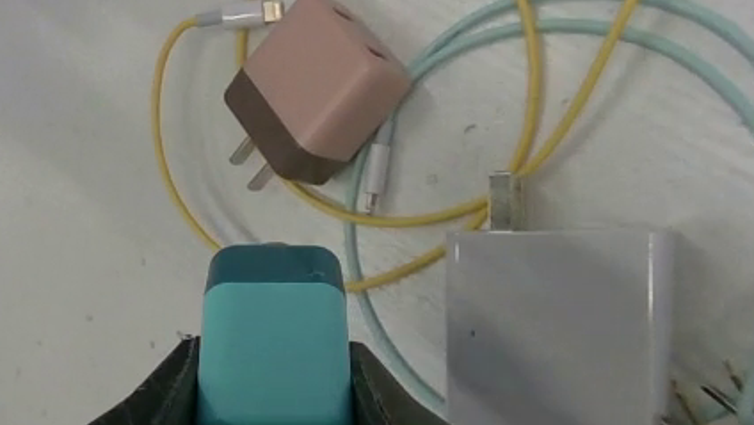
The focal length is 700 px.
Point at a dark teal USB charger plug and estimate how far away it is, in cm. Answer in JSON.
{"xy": [271, 388], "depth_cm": 11.1}
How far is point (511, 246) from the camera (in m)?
0.177
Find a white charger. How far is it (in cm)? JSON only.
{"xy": [562, 336], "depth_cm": 17.2}
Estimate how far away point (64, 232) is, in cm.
30.4
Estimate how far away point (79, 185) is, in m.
0.297
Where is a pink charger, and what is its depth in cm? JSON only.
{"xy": [313, 105], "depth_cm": 20.4}
